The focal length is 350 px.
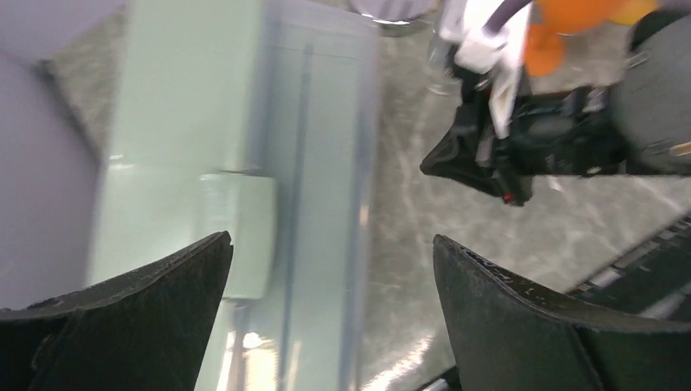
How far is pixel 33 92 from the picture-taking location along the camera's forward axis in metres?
0.508

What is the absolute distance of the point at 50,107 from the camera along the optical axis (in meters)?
0.522

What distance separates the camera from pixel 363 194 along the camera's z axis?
31.3 centimetres

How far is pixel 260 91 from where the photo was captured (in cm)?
28.9

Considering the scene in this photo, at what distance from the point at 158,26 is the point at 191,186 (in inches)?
5.21

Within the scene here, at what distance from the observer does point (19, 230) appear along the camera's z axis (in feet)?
1.197

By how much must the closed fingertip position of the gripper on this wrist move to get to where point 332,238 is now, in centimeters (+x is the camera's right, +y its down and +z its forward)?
(-0.4, 1.7, 15.4)

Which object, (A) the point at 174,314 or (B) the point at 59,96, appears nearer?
(A) the point at 174,314

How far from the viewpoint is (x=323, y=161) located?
308 millimetres

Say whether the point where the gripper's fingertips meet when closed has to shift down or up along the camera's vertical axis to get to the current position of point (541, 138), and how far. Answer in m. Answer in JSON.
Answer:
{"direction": "up", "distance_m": 0.054}

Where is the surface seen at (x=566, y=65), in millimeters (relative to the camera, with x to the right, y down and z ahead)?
(296, -176, 464)

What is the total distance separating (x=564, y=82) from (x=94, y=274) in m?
0.559

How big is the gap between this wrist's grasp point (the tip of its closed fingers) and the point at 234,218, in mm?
122

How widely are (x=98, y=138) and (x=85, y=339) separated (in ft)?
1.877

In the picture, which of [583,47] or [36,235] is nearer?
[36,235]

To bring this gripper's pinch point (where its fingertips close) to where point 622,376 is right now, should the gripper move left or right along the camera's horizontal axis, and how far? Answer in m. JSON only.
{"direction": "right", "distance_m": 0.047}

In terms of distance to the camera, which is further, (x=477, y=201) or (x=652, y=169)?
(x=477, y=201)

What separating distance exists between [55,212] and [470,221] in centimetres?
51.4

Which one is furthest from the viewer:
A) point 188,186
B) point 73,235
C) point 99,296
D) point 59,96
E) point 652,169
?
point 59,96

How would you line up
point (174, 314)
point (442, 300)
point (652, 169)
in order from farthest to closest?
point (652, 169)
point (442, 300)
point (174, 314)

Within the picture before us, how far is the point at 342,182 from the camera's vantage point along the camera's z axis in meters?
0.309

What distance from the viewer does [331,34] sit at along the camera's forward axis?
31.8cm

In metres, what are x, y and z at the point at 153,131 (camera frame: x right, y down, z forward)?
(-0.148, -0.051, 0.270)

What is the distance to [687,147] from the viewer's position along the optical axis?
155 mm

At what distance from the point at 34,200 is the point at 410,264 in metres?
0.456

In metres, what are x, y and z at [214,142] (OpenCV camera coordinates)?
(-0.101, -0.043, 0.274)

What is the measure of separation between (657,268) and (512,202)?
1.009 feet
